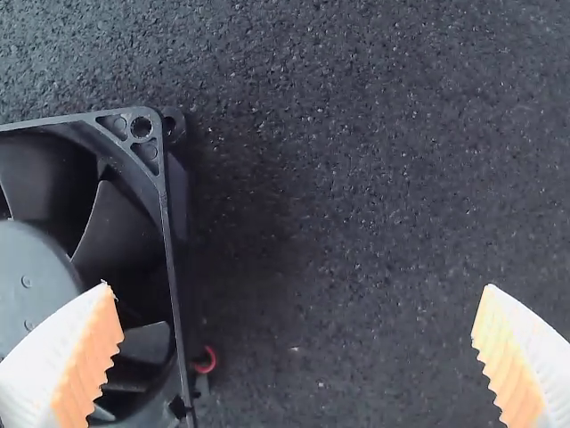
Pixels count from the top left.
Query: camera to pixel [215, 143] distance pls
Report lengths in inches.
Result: 5.2in
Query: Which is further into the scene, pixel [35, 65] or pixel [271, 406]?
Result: pixel [271, 406]
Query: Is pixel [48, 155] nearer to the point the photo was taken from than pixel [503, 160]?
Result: yes
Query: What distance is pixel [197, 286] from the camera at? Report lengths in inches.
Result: 5.6in
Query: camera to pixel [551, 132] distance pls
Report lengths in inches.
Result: 5.3in
